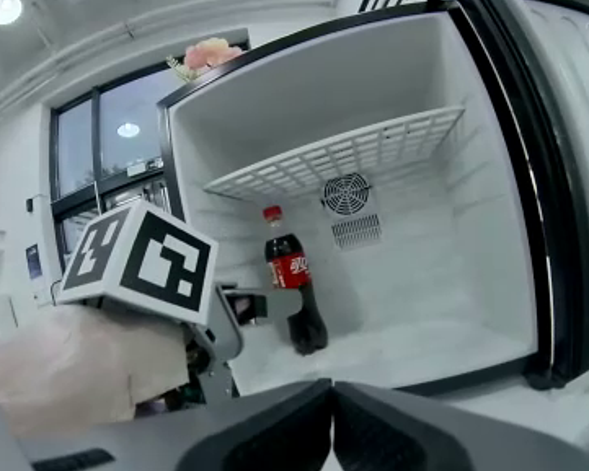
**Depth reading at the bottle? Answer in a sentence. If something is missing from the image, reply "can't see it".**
It's 36.4 cm away.

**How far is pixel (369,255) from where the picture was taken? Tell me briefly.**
Roughly 43.7 cm.

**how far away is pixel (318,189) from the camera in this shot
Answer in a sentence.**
It's 46.6 cm away.

